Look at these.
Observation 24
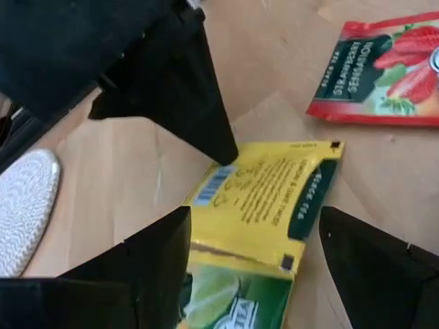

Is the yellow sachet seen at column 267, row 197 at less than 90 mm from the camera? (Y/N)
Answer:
N.
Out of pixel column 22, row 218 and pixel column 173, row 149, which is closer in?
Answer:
Pixel column 173, row 149.
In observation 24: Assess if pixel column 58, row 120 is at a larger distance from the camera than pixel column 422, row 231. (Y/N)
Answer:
Y.
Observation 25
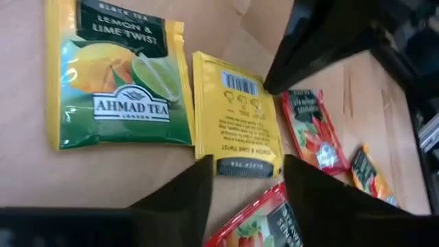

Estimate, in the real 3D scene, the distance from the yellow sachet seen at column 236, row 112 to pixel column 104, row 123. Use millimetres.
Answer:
73 mm.
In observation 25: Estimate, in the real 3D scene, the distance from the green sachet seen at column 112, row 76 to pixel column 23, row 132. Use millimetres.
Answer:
39 mm.
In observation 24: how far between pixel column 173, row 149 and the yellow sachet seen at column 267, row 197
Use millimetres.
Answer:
93 mm.
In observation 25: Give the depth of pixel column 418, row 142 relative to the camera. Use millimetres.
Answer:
338 mm.
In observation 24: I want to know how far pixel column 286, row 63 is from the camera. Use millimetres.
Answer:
181 mm.
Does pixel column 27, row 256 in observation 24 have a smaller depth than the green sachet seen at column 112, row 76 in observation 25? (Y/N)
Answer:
N.
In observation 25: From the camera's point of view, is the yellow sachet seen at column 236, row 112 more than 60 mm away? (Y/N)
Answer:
Y.
